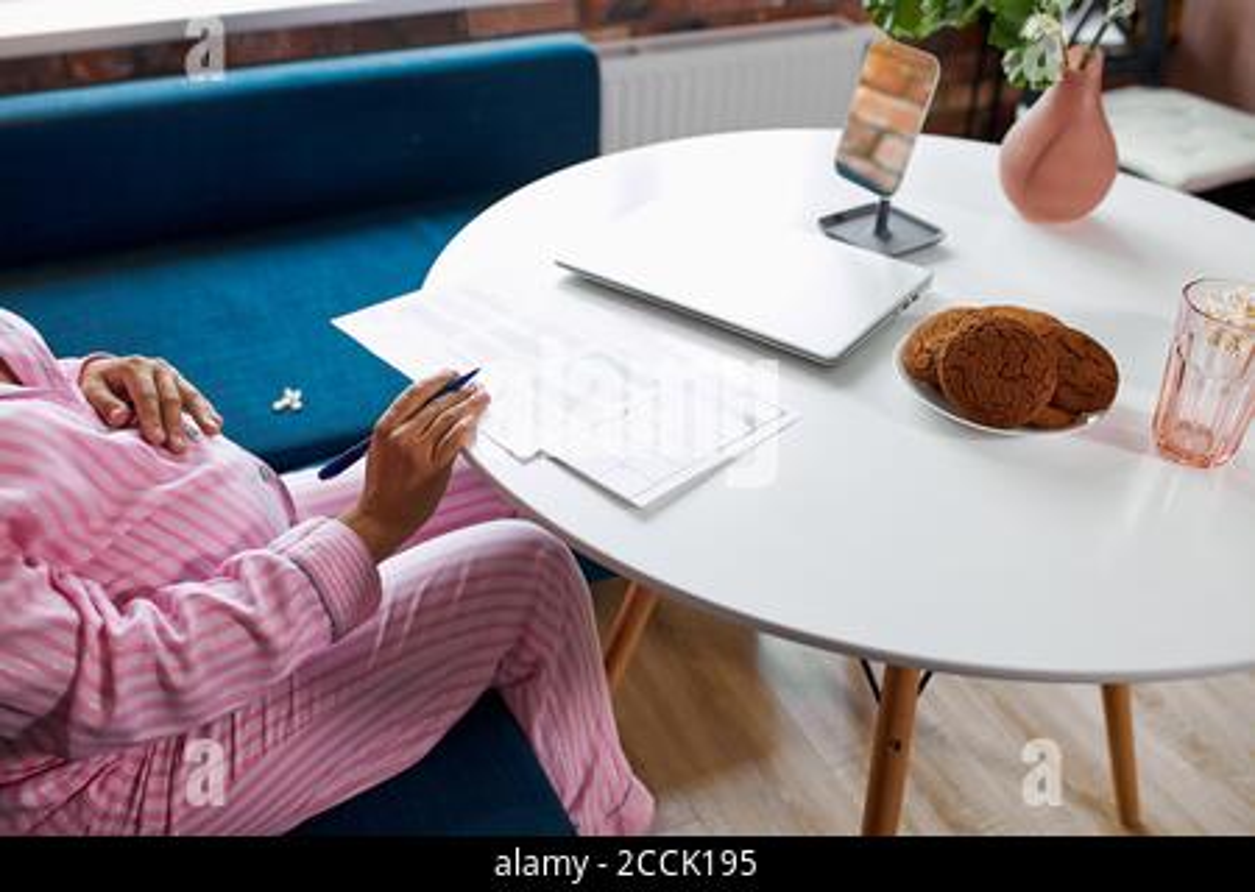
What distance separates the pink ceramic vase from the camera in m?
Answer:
The pink ceramic vase sits 1.65 meters from the camera.
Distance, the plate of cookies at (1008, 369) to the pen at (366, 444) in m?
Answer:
The direct distance between the plate of cookies at (1008, 369) and the pen at (366, 444) works out to 0.50 meters.
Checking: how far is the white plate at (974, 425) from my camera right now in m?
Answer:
The distance from the camera to the white plate at (974, 425) comes out to 1.39 meters.
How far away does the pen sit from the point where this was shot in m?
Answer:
In this image, the depth of the pen is roughly 1.38 meters.
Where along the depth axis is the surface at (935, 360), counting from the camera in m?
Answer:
The range from the camera to the surface at (935, 360) is 1.40 meters.
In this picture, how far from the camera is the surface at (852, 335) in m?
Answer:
Judging by eye, the surface at (852, 335) is 1.46 meters from the camera.
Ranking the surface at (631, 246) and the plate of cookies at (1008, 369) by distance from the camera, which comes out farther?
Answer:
Between the surface at (631, 246) and the plate of cookies at (1008, 369), the object deeper in the scene is the surface at (631, 246).
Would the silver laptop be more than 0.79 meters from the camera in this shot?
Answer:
Yes
